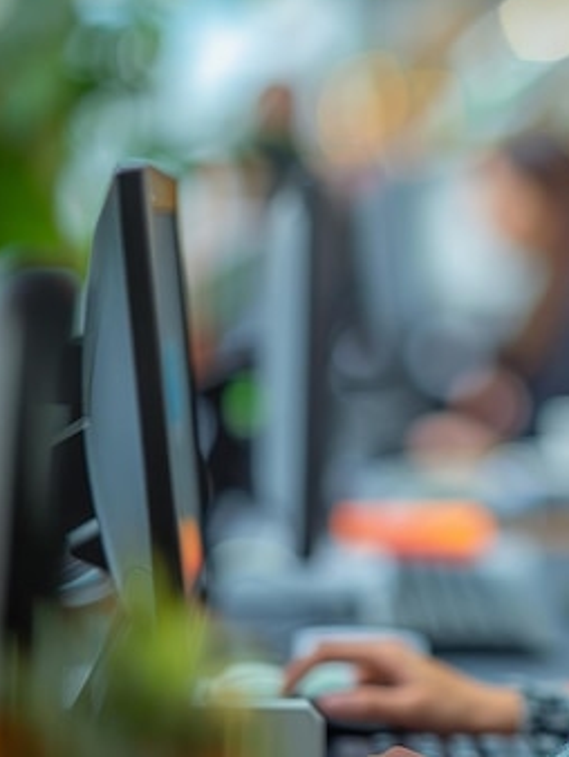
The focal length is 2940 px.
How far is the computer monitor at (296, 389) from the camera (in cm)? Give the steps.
Opposite edges: (315, 181), (289, 537)
True size ~ 29.8 cm
Apparent size = sqrt((315 - 289)**2 + (537 - 181)**2) = 357 px
Depth = focal length * true size / apparent size = 2940 * 29.8 / 357 = 245.4 cm
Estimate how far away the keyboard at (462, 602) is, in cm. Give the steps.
Opposite edges: (392, 595), (547, 595)
True size ~ 12.8 cm
Apparent size = 547 - 392 = 155 px
Depth = focal length * true size / apparent size = 2940 * 12.8 / 155 = 242.8 cm
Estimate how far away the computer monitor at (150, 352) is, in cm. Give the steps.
Opposite edges: (139, 163), (178, 592)
True size ~ 24.4 cm
Apparent size = sqrt((178 - 139)**2 + (592 - 163)**2) = 431 px
Depth = focal length * true size / apparent size = 2940 * 24.4 / 431 = 166.4 cm
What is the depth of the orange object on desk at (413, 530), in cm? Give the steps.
Opposite edges: (329, 530), (498, 530)
True size ~ 16.6 cm
Apparent size = 498 - 329 = 169 px
Depth = focal length * true size / apparent size = 2940 * 16.6 / 169 = 288.8 cm
